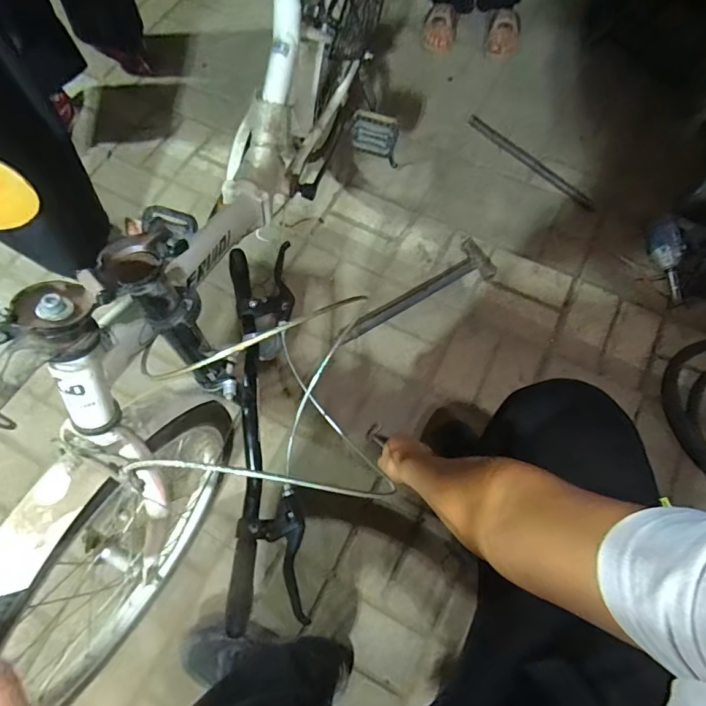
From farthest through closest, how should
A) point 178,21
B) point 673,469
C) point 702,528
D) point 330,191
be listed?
point 178,21, point 330,191, point 673,469, point 702,528

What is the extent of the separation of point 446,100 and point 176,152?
0.714 meters

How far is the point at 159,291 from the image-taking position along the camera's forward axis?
1.130ft

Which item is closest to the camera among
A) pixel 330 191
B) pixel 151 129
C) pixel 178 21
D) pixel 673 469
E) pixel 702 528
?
pixel 702 528

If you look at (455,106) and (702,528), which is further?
(455,106)

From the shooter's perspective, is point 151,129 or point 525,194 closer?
point 525,194

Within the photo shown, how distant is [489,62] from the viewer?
1.185 m

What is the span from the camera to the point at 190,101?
3.919 feet

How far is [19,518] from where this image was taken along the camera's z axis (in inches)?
15.18

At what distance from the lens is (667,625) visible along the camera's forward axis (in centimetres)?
23.0

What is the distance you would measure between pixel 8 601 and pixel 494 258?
0.975 meters

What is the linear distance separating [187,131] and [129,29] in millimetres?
362

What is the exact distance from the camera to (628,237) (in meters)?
0.980

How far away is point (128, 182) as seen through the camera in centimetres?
112.3

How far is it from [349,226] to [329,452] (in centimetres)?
52.0

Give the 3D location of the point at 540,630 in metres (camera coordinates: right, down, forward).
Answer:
(0.165, 0.244, 0.400)

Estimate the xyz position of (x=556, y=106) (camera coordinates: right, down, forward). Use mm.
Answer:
(502, -608, 1120)

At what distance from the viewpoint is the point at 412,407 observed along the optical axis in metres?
0.910

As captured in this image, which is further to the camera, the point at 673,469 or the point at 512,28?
the point at 512,28

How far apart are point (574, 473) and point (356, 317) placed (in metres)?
0.627

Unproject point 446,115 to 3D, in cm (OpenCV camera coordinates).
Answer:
(24.4, -62.4, 119.0)

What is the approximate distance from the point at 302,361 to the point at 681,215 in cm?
89.9

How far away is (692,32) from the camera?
41.93 inches
